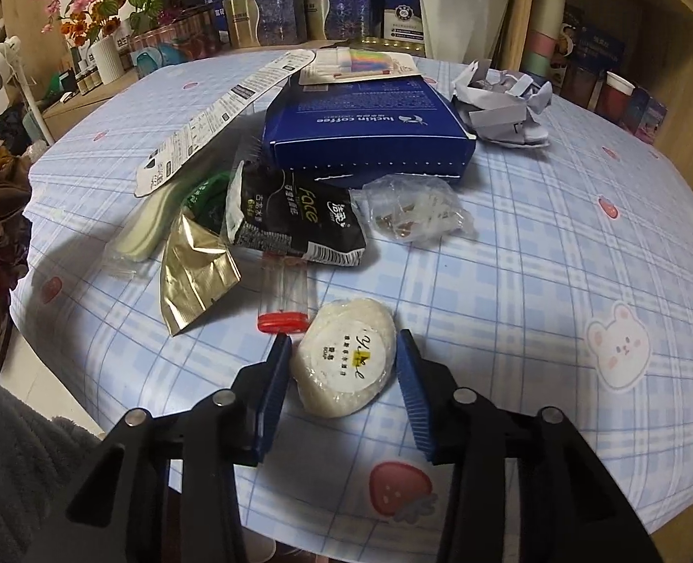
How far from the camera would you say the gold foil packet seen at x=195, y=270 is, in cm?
roughly 12.8 cm
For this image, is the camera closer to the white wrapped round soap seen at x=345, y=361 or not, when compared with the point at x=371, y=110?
yes
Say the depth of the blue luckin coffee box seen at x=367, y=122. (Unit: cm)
roughly 16.0 cm
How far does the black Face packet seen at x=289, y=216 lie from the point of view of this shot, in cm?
roughly 13.4 cm
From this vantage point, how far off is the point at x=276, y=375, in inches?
roughly 3.7 in
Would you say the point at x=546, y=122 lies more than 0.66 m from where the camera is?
no
